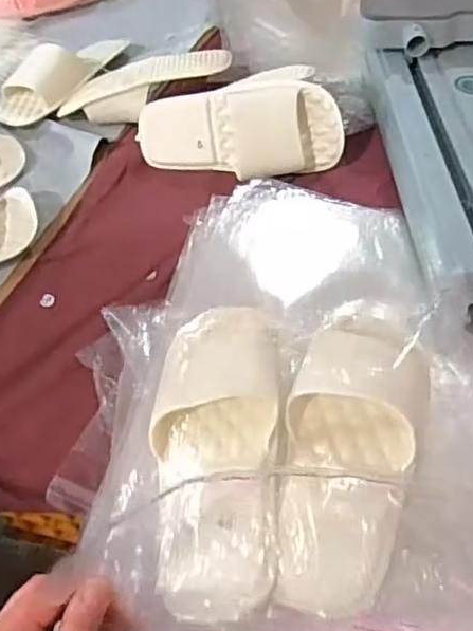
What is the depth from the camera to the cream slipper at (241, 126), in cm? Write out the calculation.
Edges: (136, 140), (342, 115)
Physical span parallel to the image plane ≈ 23.5 cm
Span in pixels = √((342 − 136)² + (140 − 115)²) = 208 px
Focal length ≈ 650 px
Distance from the camera = focal length × physical span ÷ span in pixels = 650 × 23.5 ÷ 208 = 73.4 cm
